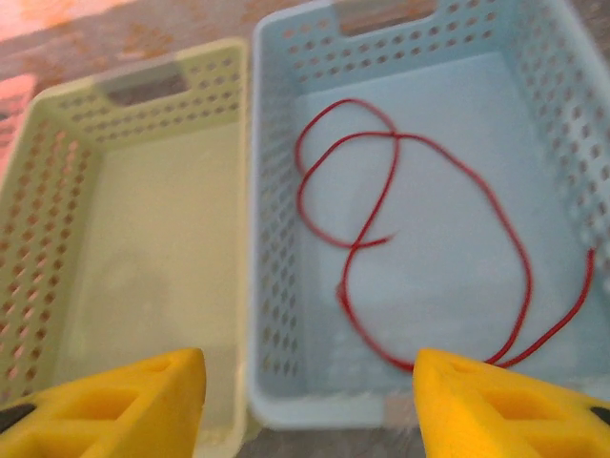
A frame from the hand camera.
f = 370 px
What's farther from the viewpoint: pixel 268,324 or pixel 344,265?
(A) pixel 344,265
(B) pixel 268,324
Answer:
(A) pixel 344,265
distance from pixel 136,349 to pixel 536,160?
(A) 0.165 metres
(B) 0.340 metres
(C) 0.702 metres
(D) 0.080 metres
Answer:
(B) 0.340 metres
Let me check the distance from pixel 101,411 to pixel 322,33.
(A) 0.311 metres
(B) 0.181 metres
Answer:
(A) 0.311 metres
